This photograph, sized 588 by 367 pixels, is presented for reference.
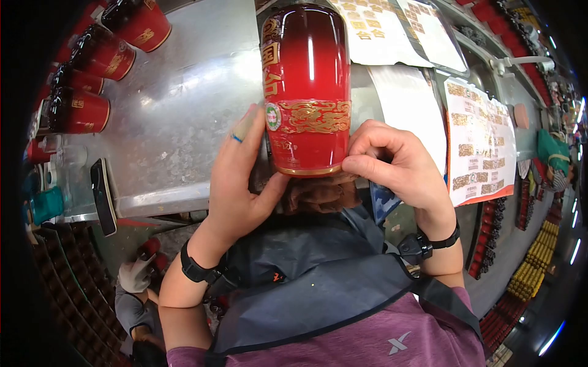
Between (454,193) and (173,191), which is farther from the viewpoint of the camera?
(454,193)

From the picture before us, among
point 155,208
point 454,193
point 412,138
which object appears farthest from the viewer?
point 454,193

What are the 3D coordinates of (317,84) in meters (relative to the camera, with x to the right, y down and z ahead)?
(0.007, -0.088, 0.148)

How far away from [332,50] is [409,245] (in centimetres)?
24.4

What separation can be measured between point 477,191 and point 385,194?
0.372 metres

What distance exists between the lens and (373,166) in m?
0.174

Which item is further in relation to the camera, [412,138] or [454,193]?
[454,193]

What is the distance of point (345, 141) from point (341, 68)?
0.072 m

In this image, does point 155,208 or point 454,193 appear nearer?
point 155,208

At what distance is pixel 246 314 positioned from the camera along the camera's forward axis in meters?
0.168

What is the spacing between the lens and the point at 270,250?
26.0 centimetres

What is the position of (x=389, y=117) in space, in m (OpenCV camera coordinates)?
(0.131, -0.111, 0.273)

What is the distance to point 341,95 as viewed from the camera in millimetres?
156

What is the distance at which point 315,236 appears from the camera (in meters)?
0.279

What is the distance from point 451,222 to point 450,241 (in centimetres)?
4.2

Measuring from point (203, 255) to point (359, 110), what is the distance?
303mm

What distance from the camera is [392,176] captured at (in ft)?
0.557

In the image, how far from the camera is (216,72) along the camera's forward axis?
22.3 centimetres

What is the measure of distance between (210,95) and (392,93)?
0.942ft

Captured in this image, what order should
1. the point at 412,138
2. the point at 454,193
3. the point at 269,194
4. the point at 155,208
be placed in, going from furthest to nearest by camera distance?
the point at 454,193 → the point at 155,208 → the point at 269,194 → the point at 412,138

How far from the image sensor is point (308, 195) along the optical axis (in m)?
0.226

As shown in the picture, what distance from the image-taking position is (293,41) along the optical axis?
12.6 centimetres

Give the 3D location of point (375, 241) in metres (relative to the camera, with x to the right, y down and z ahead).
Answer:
(0.133, 0.113, 0.354)
